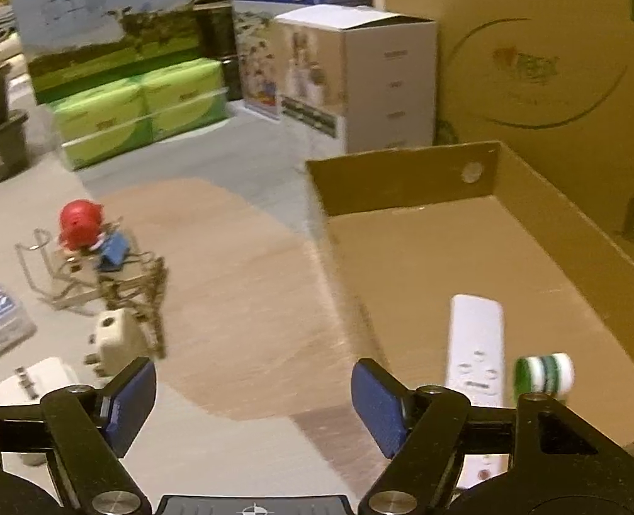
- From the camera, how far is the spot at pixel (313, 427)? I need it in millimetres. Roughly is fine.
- About 278 mm.
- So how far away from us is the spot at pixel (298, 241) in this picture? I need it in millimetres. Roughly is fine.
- About 437 mm.
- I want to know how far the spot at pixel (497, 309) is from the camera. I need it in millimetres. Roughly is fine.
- About 324 mm.
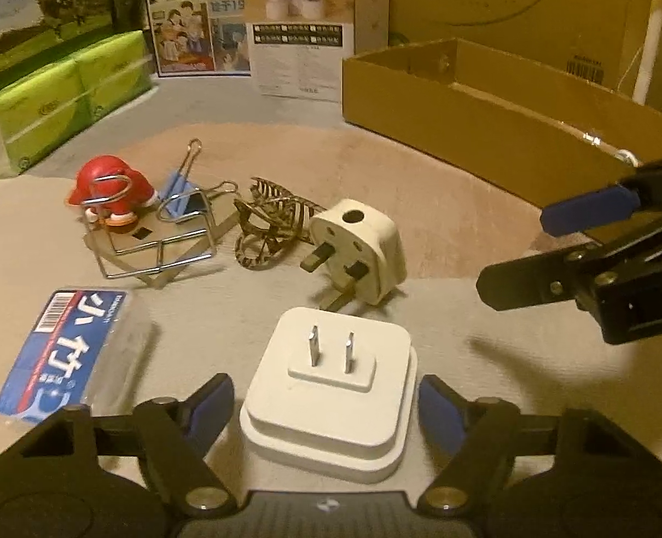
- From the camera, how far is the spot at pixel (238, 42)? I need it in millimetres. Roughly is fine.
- About 491 mm.
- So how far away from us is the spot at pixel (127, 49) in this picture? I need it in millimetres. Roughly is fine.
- About 446 mm.
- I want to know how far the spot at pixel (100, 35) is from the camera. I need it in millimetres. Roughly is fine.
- About 446 mm.
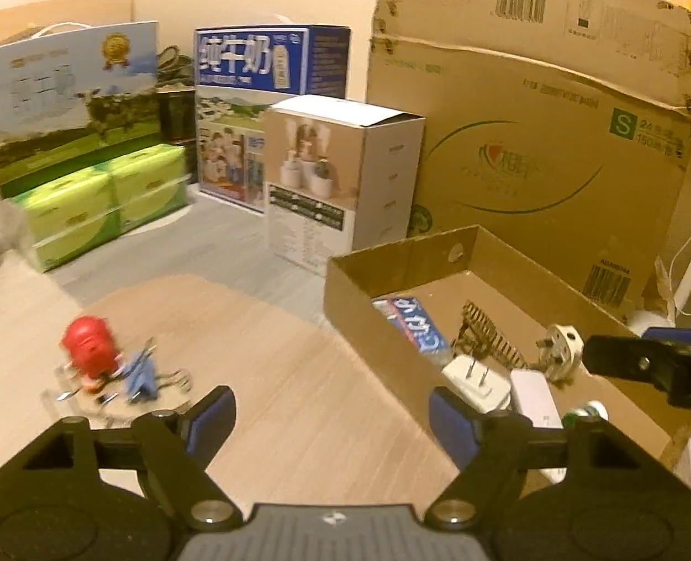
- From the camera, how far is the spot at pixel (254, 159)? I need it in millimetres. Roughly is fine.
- About 561 mm.
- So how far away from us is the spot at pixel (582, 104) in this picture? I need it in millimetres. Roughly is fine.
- About 351 mm.
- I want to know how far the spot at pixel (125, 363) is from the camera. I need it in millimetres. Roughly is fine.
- About 299 mm.
